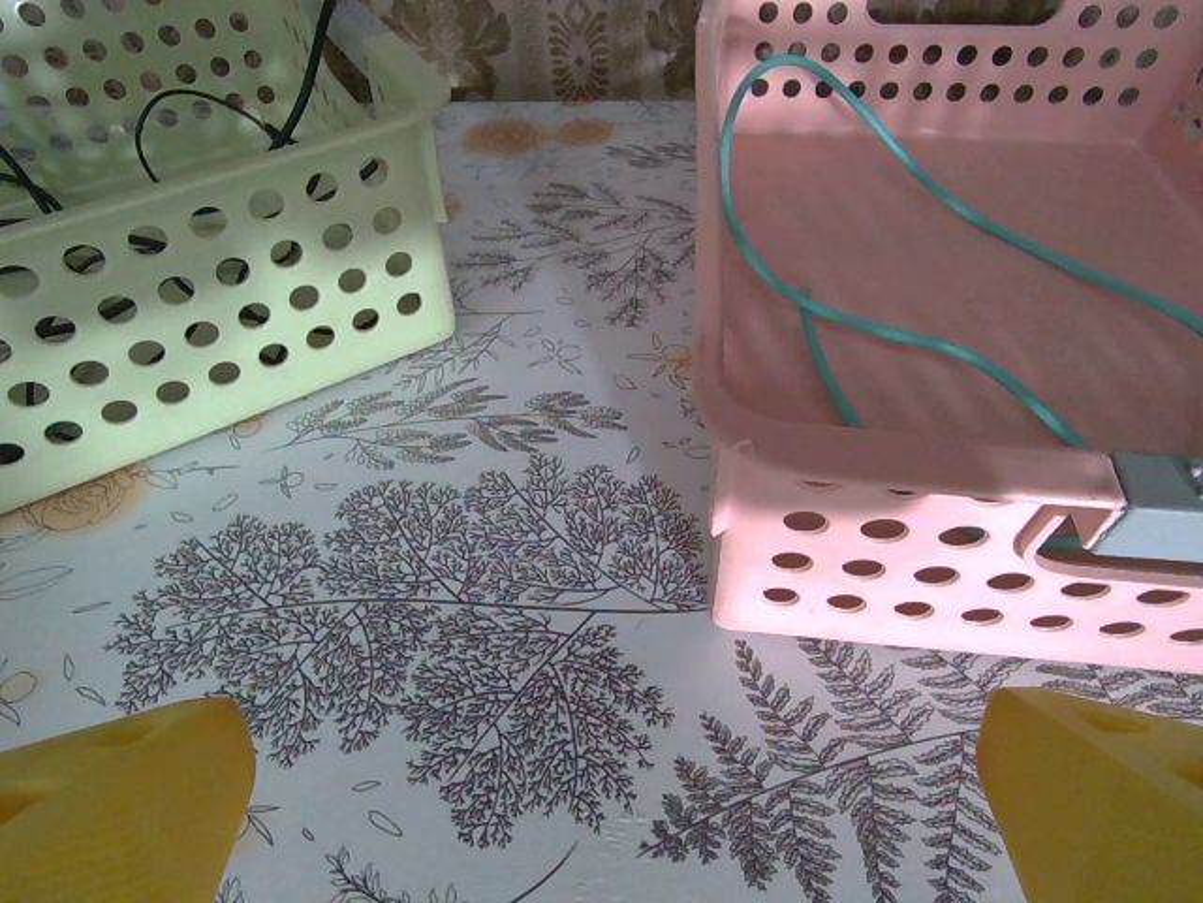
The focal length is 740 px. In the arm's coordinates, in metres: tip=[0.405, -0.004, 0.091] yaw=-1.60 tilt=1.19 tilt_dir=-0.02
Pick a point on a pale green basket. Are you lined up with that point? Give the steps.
Pale green basket: at (311, 283)
Spot straight below the gripper: (623, 881)
Error right in the picture ≈ -0.085 m
Error up in the picture ≈ 0.144 m
Picture right, in the arm's axes = (cos(yaw), sin(yaw)) = (cos(-1.60), sin(-1.60)) = (-0.029, -1.000)
Picture up, in the arm's axes = (-sin(yaw), cos(yaw)) = (1.000, -0.029)
Move = error right × picture right + error up × picture up = -0.085 × (-0.029, -1.000) + 0.144 × (1.000, -0.029) = (0.146, 0.081) m
Target = tip + move = (0.405, -0.004) + (0.146, 0.081) = (0.551, 0.077) m
Distance to move = √(0.146² + 0.081²) = 0.167 m
Lined up (within 0.02 m)? 0.167 ≥ 0.02, so no
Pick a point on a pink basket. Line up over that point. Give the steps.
Pink basket: at (1062, 123)
Spot straight below the gripper: (623, 881)
Error right in the picture ≈ 0.210 m
Error up in the picture ≈ 0.292 m
Picture right, in the arm's axes = (cos(yaw), sin(yaw)) = (cos(-1.60), sin(-1.60)) = (-0.029, -1.000)
Picture up, in the arm's axes = (-sin(yaw), cos(yaw)) = (1.000, -0.029)
Move = error right × picture right + error up × picture up = 0.210 × (-0.029, -1.000) + 0.292 × (1.000, -0.029) = (0.286, -0.218) m
Target = tip + move = (0.405, -0.004) + (0.286, -0.218) = (0.691, -0.222) m
Distance to move = √(0.286² + (-0.218)²) = 0.360 m
Lined up already (within 0.02 m)? 0.360 ≥ 0.02, so no
